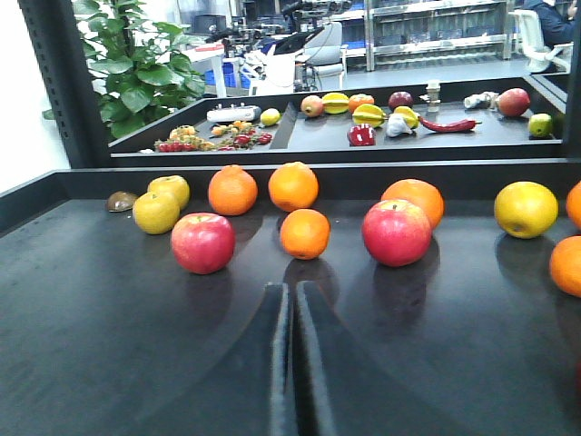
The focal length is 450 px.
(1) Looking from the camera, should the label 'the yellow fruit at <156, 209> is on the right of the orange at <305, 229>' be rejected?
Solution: yes
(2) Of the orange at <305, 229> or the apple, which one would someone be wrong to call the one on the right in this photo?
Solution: the apple
